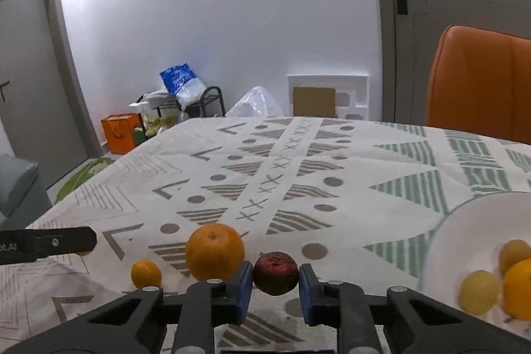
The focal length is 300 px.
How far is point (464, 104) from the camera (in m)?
0.482
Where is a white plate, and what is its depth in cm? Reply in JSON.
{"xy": [468, 239], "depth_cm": 16.6}
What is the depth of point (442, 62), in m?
0.472
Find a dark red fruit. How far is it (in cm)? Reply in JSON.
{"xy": [274, 275], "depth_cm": 12.3}
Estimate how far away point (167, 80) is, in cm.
165.3
